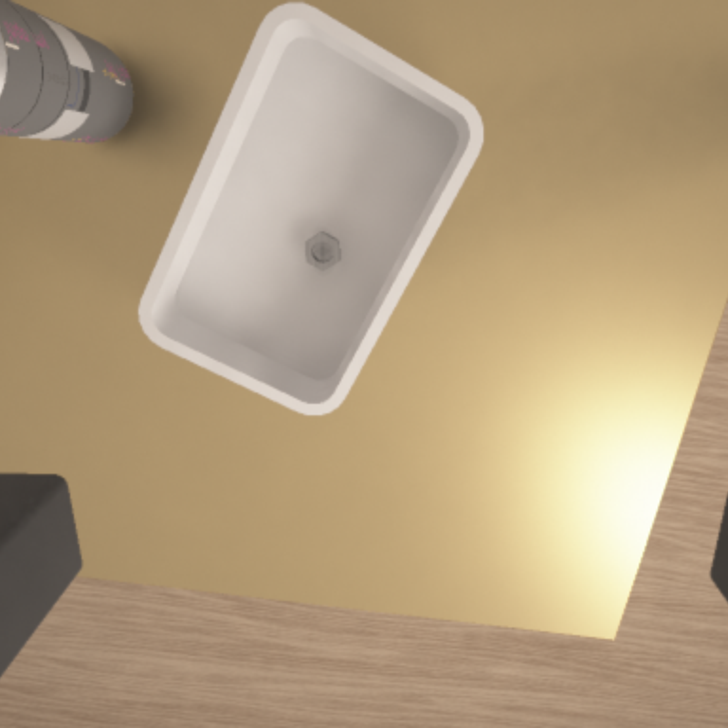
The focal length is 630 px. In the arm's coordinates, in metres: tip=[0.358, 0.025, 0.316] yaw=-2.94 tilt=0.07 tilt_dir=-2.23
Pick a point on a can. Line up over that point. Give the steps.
Can: at (14, 74)
Where the gripper would land: (376, 264)
Offset right in the image ≈ -0.133 m
Offset up in the image ≈ 0.085 m
Image right, in the arm's axes = (cos(yaw), sin(yaw)) = (cos(-2.94), sin(-2.94)) = (-0.980, -0.200)
Image up, in the arm's axes = (-sin(yaw), cos(yaw)) = (0.200, -0.980)
Move = offset right × image right + offset up × image up = -0.133 × (-0.980, -0.200) + 0.085 × (0.200, -0.980) = (0.147, -0.057) m
Target = tip + move = (0.358, 0.025) + (0.147, -0.057) = (0.505, -0.032) m
Length of the move = √(0.147² + (-0.057)²) = 0.158 m
Lined up already (within 0.02 m)? 0.158 ≥ 0.02, so no
